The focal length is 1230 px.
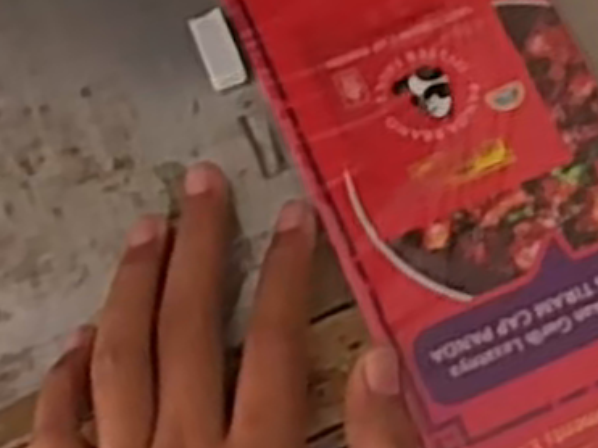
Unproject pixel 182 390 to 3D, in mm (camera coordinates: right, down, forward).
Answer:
(-33, 49, 375)

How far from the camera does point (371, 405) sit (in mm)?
372

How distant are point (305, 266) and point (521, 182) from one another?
77mm

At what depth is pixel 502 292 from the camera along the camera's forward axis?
39.3cm

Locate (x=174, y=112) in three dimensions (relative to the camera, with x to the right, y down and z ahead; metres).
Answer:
(-0.042, -0.039, 0.435)

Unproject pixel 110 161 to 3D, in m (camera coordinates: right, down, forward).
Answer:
(-0.063, -0.021, 0.432)

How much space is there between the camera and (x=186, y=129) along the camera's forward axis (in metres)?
0.432

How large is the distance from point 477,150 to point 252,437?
0.402 feet

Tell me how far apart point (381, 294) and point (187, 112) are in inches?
3.78

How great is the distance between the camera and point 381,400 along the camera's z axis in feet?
1.225

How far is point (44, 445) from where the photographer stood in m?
0.379

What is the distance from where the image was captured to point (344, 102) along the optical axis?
423 millimetres

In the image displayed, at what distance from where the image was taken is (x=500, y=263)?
0.397 m

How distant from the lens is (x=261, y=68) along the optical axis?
1.420ft

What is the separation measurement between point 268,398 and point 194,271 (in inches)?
1.90

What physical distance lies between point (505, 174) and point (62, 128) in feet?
0.504

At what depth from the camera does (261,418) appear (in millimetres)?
369

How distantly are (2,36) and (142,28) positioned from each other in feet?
0.163
